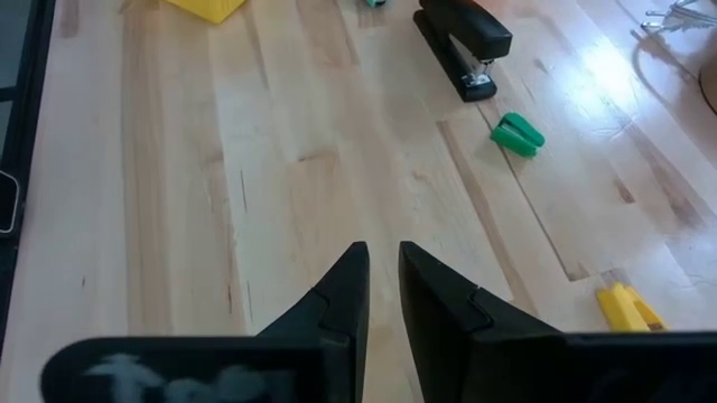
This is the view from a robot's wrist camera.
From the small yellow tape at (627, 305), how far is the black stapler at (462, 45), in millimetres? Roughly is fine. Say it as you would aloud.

Two hundred thirty-eight millimetres

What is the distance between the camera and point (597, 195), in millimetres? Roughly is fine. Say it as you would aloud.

Two hundred eighty-eight millimetres

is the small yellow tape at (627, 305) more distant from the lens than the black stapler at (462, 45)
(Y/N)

N

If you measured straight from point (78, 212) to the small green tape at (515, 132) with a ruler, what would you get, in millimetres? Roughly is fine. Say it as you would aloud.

Three hundred thirty-seven millimetres

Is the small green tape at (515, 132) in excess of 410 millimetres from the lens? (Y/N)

N

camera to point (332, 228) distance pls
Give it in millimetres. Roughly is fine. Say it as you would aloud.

Two hundred sixty-three millimetres

